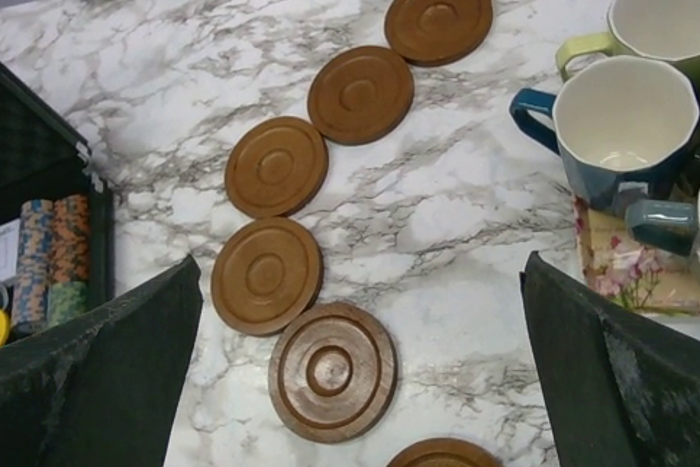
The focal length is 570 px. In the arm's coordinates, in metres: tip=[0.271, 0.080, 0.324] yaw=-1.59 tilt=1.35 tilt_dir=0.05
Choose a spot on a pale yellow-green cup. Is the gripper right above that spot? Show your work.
Pale yellow-green cup: pixel (677, 12)
Going straight down, the gripper lands at: (512, 410)
Error right in the image ≈ 0.152 m
Error up in the image ≈ 0.236 m
Image right, in the arm's axes = (cos(yaw), sin(yaw)) = (cos(-1.59), sin(-1.59)) = (-0.019, -1.000)
Image up, in the arm's axes = (-sin(yaw), cos(yaw)) = (1.000, -0.019)
Move = error right × image right + error up × image up = 0.152 × (-0.019, -1.000) + 0.236 × (1.000, -0.019) = (0.233, -0.156) m
New position = tip + move = (0.271, 0.080) + (0.233, -0.156) = (0.504, -0.076) m
Distance to move = √(0.233² + (-0.156)²) = 0.280 m
Lined up (within 0.02 m)? 0.280 ≥ 0.02, so no
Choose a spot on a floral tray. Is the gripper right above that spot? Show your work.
Floral tray: pixel (648, 280)
Going straight down, the gripper lands at: (512, 410)
Error right in the image ≈ 0.108 m
Error up in the image ≈ 0.083 m
Image right, in the arm's axes = (cos(yaw), sin(yaw)) = (cos(-1.59), sin(-1.59)) = (-0.019, -1.000)
Image up, in the arm's axes = (-sin(yaw), cos(yaw)) = (1.000, -0.019)
Move = error right × image right + error up × image up = 0.108 × (-0.019, -1.000) + 0.083 × (1.000, -0.019) = (0.081, -0.110) m
New position = tip + move = (0.271, 0.080) + (0.081, -0.110) = (0.352, -0.030) m
Distance to move = √(0.081² + (-0.110)²) = 0.137 m
Lined up (within 0.02 m)? 0.137 ≥ 0.02, so no
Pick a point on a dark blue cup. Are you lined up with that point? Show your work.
Dark blue cup: pixel (626, 116)
Going straight down, the gripper lands at: (512, 410)
Error right in the image ≈ 0.106 m
Error up in the image ≈ 0.166 m
Image right, in the arm's axes = (cos(yaw), sin(yaw)) = (cos(-1.59), sin(-1.59)) = (-0.019, -1.000)
Image up, in the arm's axes = (-sin(yaw), cos(yaw)) = (1.000, -0.019)
Move = error right × image right + error up × image up = 0.106 × (-0.019, -1.000) + 0.166 × (1.000, -0.019) = (0.164, -0.109) m
New position = tip + move = (0.271, 0.080) + (0.164, -0.109) = (0.435, -0.029) m
Distance to move = √(0.164² + (-0.109)²) = 0.197 m
Lined up (within 0.02 m)? 0.197 ≥ 0.02, so no
